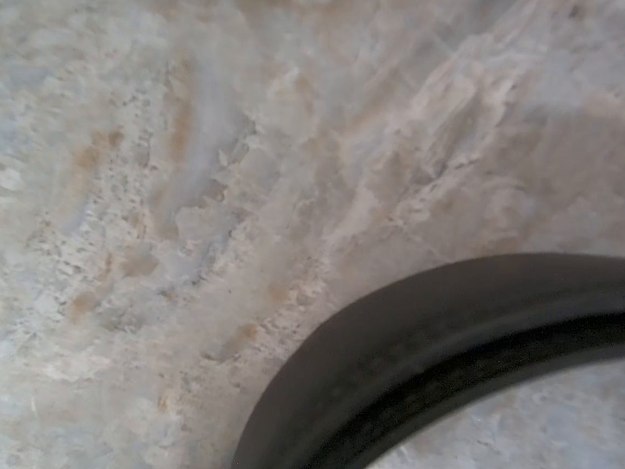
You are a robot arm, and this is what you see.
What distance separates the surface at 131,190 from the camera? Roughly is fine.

8 cm

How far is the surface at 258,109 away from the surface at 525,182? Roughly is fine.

6 cm

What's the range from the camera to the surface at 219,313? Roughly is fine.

8 cm

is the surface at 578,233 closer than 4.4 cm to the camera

No

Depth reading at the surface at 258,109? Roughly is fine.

8 cm

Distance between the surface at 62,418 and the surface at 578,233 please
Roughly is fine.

12 cm

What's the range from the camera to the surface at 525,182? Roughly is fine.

9 cm

